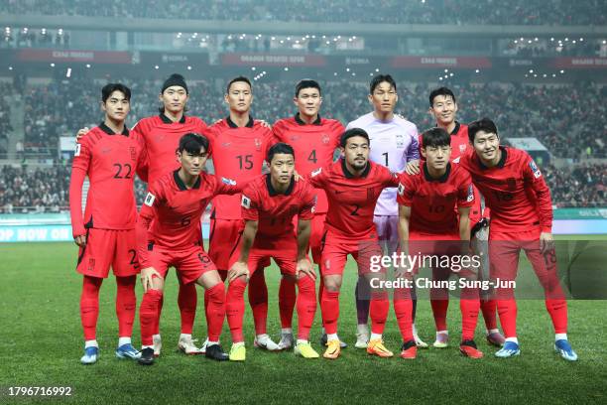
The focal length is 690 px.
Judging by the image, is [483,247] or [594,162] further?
[594,162]

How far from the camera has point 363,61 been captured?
45.9m

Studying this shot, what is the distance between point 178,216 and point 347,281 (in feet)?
24.6

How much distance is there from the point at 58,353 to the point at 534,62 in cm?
4455

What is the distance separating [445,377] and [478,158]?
7.22ft

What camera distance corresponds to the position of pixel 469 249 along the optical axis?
6605 millimetres

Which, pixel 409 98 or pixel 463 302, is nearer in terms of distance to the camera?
pixel 463 302

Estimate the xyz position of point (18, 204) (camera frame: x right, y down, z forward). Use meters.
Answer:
(-12.18, 0.11, 29.55)

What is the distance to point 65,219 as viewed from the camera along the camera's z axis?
25.4m

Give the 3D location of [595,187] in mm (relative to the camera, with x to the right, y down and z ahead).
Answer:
(13896, -731, 32906)

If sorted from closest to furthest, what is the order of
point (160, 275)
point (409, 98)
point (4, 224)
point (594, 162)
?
point (160, 275)
point (4, 224)
point (594, 162)
point (409, 98)

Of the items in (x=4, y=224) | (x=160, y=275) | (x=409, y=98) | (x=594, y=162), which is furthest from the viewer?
(x=409, y=98)

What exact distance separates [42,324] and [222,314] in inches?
127

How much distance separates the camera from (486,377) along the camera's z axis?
545 cm

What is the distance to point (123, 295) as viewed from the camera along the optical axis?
639cm

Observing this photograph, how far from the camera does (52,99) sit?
133ft

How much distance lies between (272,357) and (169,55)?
133 feet

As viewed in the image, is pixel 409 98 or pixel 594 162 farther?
pixel 409 98

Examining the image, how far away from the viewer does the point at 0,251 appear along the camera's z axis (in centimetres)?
2011

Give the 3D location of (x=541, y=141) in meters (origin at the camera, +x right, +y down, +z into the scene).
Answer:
(13.57, -3.48, 39.50)

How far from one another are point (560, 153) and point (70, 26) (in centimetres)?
3002

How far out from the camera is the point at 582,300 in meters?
10.2

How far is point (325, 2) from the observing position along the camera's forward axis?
4862 cm
